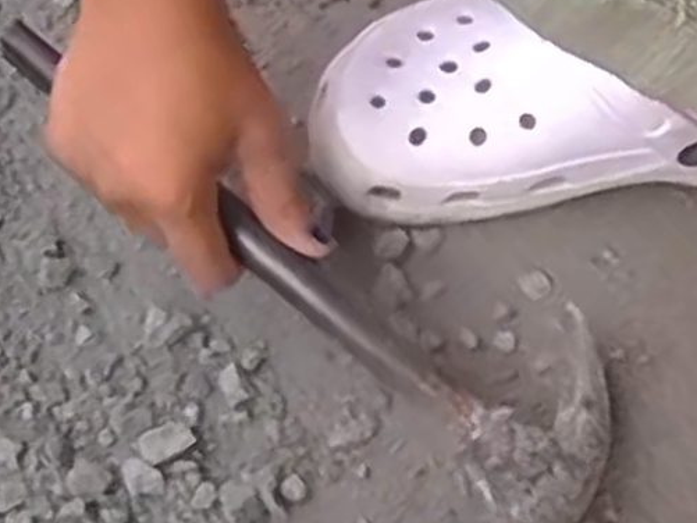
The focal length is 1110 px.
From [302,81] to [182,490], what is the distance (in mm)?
197

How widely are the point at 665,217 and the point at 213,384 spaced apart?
0.689 ft

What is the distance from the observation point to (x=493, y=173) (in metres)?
0.464

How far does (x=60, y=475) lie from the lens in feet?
1.415

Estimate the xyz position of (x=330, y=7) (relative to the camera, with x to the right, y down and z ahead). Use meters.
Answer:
(-0.009, -0.123, 0.537)

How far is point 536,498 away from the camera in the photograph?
412 mm

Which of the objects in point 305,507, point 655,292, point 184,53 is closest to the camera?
point 184,53

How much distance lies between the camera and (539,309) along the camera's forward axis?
0.480 metres

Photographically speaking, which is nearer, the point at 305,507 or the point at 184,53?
the point at 184,53

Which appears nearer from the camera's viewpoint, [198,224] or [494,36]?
[198,224]

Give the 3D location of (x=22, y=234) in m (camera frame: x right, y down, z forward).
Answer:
(-0.143, -0.012, 0.481)

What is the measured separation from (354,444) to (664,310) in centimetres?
14.4

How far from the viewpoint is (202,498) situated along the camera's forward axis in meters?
0.435

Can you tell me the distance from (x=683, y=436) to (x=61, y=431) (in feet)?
0.819

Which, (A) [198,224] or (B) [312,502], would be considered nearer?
(A) [198,224]

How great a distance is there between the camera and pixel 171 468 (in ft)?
1.434

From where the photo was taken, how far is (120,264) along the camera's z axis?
47.8 centimetres

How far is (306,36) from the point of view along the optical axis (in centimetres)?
53.0

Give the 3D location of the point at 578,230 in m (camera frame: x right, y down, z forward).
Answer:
(0.100, -0.014, 0.494)

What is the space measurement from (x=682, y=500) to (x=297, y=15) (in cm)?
27.7

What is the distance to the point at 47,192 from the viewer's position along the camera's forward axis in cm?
49.4

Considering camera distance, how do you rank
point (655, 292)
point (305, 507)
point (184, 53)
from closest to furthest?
1. point (184, 53)
2. point (305, 507)
3. point (655, 292)

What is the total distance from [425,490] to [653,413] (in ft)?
0.326
